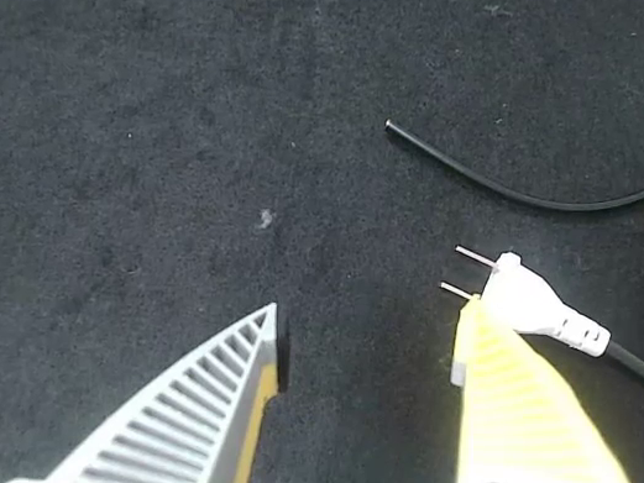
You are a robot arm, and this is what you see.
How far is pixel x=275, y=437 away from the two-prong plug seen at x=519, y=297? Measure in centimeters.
8.4 centimeters.
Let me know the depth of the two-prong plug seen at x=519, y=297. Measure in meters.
0.168 meters.
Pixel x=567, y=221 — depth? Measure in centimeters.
18.6 centimeters.
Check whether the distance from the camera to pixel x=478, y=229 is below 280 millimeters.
Yes.
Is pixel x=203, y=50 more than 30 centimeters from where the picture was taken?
No.
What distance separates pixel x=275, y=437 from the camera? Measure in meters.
0.169 meters.
